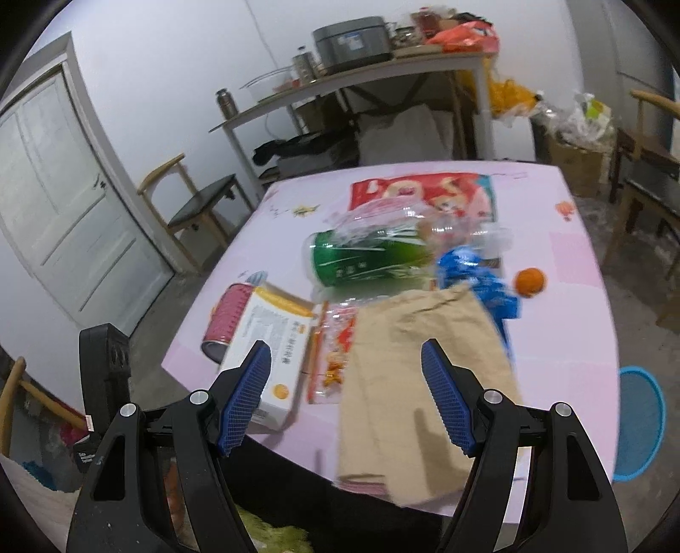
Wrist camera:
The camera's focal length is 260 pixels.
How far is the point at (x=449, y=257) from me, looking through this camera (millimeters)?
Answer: 208 mm, roughly.
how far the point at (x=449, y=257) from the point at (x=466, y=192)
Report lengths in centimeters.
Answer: ~14.3 cm
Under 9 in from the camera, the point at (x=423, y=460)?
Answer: yes
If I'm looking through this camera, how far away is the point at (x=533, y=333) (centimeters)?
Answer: Maybe 20.4 cm.
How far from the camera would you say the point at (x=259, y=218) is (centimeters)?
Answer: Depth: 56.8 cm.
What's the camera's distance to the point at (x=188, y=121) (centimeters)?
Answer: It's about 117.3 cm away.
